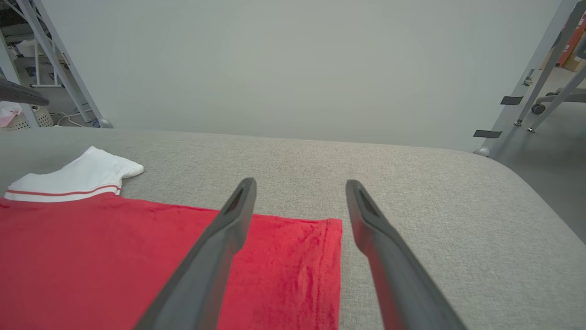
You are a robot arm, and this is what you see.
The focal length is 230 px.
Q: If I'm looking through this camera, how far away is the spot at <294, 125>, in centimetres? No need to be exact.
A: 65 centimetres
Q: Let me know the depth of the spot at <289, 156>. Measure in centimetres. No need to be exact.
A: 36 centimetres
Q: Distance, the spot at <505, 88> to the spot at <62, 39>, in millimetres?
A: 1153 millimetres
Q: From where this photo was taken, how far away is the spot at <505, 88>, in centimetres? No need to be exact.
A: 50 centimetres
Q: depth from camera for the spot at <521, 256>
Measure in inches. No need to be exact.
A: 9 inches
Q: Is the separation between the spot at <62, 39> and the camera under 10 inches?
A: no
